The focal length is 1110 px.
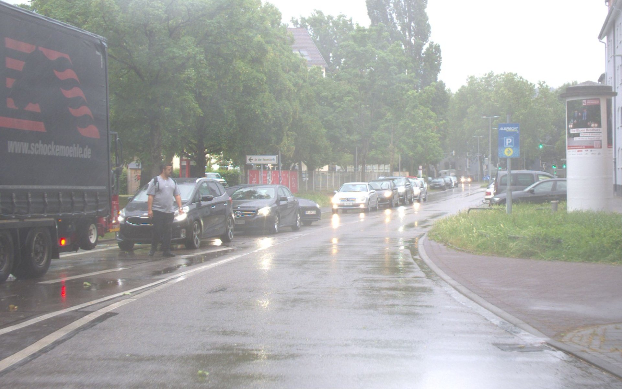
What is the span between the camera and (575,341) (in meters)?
10.6

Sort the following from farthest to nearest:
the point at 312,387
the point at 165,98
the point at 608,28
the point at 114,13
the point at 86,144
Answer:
the point at 165,98 → the point at 114,13 → the point at 86,144 → the point at 608,28 → the point at 312,387

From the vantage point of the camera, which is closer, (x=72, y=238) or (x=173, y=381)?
(x=173, y=381)

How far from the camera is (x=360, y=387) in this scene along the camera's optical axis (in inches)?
314

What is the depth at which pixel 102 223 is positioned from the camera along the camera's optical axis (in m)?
19.6

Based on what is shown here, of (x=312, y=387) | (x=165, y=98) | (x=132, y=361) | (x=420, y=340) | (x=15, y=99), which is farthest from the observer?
(x=165, y=98)

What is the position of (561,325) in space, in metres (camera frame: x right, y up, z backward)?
(2.70, -1.43, -11.88)

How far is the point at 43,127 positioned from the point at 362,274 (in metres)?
5.50

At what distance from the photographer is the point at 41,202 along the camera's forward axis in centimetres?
1676

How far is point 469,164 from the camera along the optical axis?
994 centimetres

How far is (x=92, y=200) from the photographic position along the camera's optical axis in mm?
18756

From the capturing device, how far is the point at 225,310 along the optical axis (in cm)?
1236

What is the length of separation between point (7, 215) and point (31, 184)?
0.87 metres

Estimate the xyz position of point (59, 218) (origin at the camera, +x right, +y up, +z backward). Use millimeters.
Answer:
(-3948, -432, -17564)

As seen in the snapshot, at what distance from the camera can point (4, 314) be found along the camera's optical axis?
1156cm

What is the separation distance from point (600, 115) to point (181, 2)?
990 inches

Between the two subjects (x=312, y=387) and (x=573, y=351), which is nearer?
(x=312, y=387)

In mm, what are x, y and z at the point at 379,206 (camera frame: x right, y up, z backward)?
(3236, -749, -51094)

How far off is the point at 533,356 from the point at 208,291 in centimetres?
566

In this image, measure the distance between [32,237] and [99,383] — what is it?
9.03m

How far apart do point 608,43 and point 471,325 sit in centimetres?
362

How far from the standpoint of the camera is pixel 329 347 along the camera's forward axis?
1010cm

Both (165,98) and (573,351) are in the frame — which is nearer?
(573,351)
